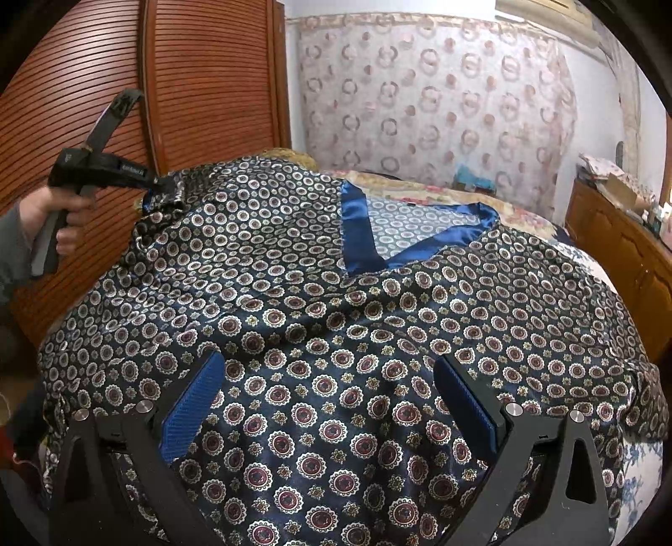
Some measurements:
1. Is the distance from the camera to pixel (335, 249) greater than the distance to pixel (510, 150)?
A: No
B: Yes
A: No
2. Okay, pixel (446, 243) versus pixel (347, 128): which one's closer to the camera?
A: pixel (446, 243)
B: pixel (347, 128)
A: pixel (446, 243)
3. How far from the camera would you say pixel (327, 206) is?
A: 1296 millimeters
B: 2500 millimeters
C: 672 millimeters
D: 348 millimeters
D: 348 millimeters
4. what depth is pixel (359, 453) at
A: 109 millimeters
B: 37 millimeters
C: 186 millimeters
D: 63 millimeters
A: 109 millimeters
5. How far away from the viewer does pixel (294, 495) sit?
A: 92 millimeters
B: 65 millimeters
A: 92 millimeters
